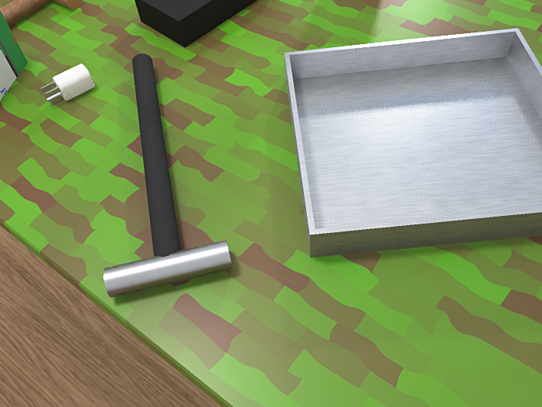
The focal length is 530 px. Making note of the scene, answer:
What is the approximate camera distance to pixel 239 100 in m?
0.623

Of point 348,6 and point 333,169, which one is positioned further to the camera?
point 348,6

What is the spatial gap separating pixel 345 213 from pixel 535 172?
0.193 m

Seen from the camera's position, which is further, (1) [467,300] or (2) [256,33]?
(2) [256,33]

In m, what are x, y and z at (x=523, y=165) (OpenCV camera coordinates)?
(0.251, -0.038, 0.533)

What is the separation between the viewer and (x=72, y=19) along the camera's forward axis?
747 mm

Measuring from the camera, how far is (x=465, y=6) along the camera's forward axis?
70.1 centimetres

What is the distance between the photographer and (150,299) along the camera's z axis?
18.71 inches

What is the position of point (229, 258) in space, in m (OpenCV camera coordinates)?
(-0.037, 0.048, 0.469)

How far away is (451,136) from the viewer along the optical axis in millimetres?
562

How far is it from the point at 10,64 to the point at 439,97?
0.522m

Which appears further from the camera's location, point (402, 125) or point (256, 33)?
point (256, 33)

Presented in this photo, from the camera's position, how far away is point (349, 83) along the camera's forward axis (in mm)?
623

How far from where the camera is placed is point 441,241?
1.586 ft

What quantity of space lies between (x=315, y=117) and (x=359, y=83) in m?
0.075

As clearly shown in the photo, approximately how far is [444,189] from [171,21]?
395 mm

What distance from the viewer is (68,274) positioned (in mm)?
497
